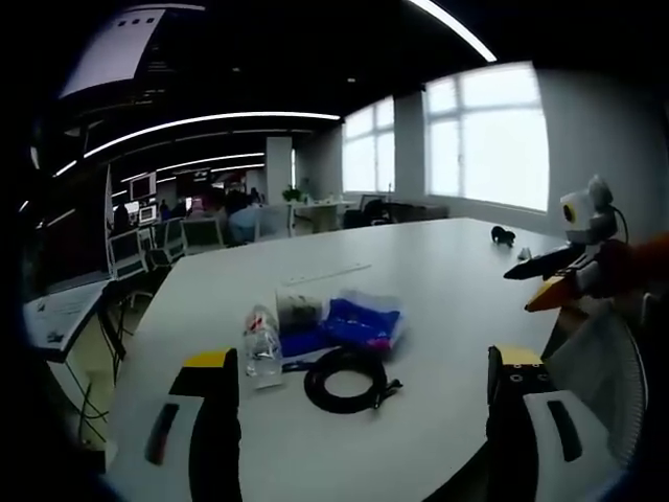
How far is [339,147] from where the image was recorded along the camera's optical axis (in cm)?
466.0

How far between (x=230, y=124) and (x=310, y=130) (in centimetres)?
213.2

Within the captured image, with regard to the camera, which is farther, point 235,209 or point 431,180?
point 431,180

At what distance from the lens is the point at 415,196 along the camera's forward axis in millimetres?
3144

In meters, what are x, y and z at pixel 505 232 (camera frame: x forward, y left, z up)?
(0.987, -0.800, 0.134)

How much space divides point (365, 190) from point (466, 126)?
240.7 centimetres

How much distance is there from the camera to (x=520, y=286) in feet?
1.752

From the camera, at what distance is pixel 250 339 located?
29.2 centimetres

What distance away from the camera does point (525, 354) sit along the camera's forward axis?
80mm

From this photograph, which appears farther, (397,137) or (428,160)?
(397,137)

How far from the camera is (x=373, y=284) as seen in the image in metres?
0.600

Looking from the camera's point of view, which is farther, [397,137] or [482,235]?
[397,137]

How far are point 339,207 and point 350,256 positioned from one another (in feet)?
9.259

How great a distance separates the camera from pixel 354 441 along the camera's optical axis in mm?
187

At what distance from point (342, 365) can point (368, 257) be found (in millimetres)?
538

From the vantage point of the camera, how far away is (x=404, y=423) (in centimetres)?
20.9

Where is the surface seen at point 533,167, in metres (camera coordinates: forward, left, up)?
(1.652, -1.901, 0.961)
